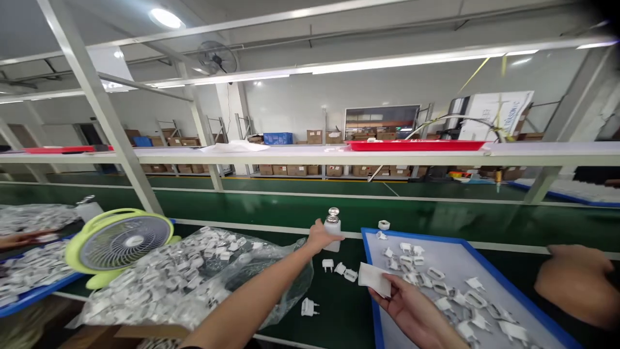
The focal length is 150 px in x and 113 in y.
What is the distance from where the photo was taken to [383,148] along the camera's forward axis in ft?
1.778

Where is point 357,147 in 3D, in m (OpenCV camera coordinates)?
(0.183, -0.124, 0.551)

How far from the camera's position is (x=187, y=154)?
0.651 meters

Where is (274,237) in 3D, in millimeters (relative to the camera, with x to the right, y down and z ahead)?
(-186, 478, 857)

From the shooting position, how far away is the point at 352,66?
41.03 inches

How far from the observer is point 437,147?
0.503m

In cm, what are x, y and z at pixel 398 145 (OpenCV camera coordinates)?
(32.0, -12.7, 53.1)

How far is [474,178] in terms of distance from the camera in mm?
1462

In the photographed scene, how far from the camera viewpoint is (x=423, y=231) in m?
1.817

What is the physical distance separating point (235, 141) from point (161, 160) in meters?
0.353

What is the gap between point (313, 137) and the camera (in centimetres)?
319.2

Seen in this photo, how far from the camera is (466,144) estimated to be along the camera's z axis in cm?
47.9

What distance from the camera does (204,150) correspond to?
2.111 ft
